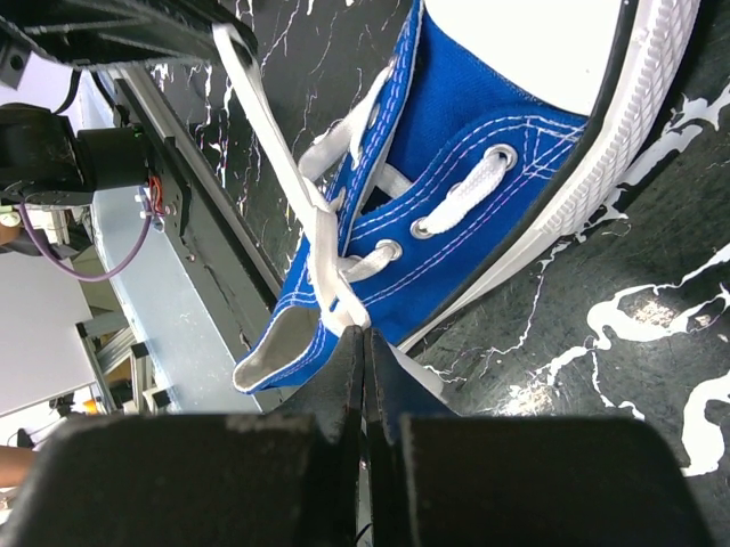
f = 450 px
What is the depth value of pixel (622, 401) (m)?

~0.166 meters

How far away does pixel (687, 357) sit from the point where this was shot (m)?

~0.145 meters

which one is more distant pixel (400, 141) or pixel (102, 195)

pixel (102, 195)

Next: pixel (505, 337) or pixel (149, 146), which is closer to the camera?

pixel (505, 337)

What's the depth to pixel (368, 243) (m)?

~0.159 meters

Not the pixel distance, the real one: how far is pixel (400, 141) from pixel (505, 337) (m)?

~0.099 meters

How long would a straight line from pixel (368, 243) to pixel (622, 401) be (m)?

~0.112 meters

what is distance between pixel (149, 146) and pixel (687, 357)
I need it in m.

~0.490 meters

